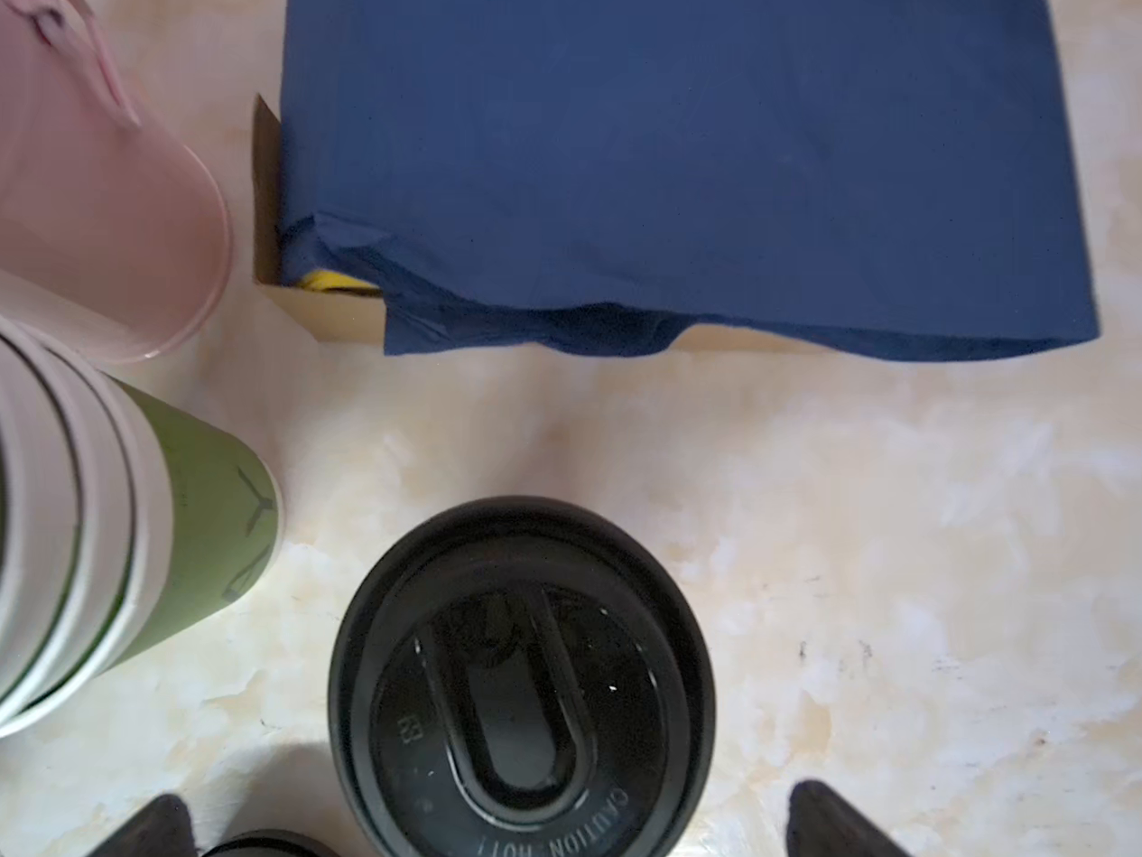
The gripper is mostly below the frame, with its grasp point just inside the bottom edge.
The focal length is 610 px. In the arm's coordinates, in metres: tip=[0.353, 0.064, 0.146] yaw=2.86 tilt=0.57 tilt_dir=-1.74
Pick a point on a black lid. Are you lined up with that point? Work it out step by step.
Black lid: at (522, 670)
Spot straight below the gripper: (506, 755)
Gap right in the image: about 0.004 m
Gap up in the image: about 0.017 m
Image right, in the arm's axes = (cos(yaw), sin(yaw)) = (cos(2.86), sin(2.86)) = (-0.961, 0.278)
Image up, in the arm's axes = (-sin(yaw), cos(yaw)) = (-0.278, -0.961)
Move = gap right * image right + gap up * image up = 0.004 * (-0.961, 0.278) + 0.017 * (-0.278, -0.961) = (-0.009, -0.015) m
Goal = tip + move = (0.353, 0.064) + (-0.009, -0.015) = (0.344, 0.049) m
Distance to move = sqrt((-0.009)^2 + (-0.015)^2) = 0.017 m
Lined up (within 0.02 m)? 0.017 < 0.02, so yes
